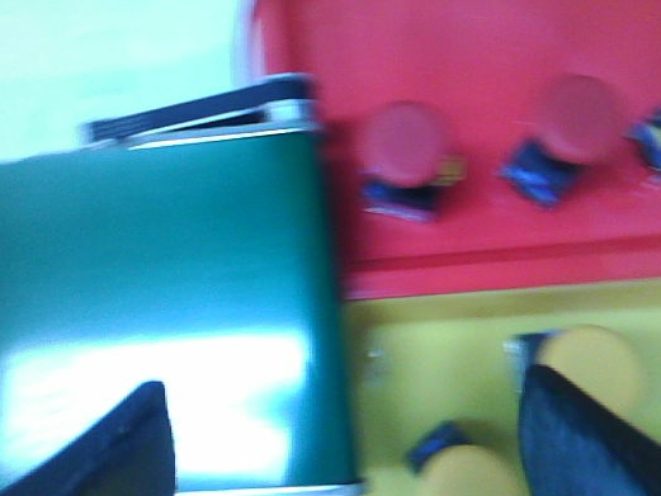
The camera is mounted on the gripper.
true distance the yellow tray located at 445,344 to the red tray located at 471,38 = 17cm
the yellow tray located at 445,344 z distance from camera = 32cm
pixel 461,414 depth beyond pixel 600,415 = 22cm
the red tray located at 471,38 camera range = 35cm
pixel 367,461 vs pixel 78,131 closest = pixel 367,461
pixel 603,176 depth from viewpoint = 33cm
